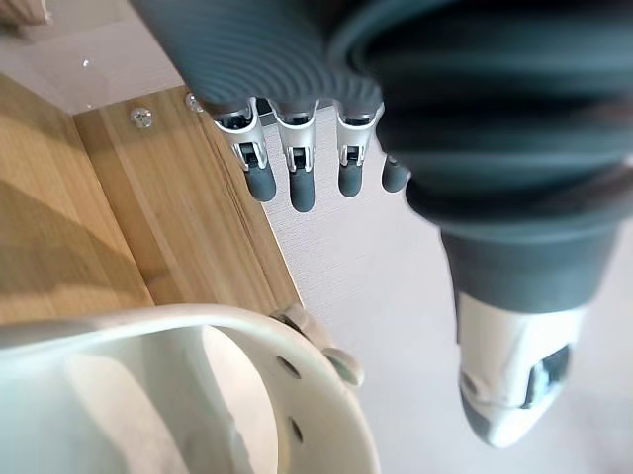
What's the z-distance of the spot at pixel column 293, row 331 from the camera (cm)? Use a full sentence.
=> The spot at pixel column 293, row 331 appears at a camera distance of 6.6 centimetres.
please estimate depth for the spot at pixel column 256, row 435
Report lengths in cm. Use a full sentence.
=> Looking through the camera, the spot at pixel column 256, row 435 is about 9.0 centimetres away.
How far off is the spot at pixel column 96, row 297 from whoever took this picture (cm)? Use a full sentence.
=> The spot at pixel column 96, row 297 appears at a camera distance of 10.6 centimetres.
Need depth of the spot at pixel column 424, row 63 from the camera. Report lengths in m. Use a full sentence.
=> The range from the camera to the spot at pixel column 424, row 63 is 0.044 metres.
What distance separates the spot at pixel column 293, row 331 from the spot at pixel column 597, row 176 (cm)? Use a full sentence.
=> The distance separating the spot at pixel column 293, row 331 and the spot at pixel column 597, row 176 is roughly 6.0 centimetres.
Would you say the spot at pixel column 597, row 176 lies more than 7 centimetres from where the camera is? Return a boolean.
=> False
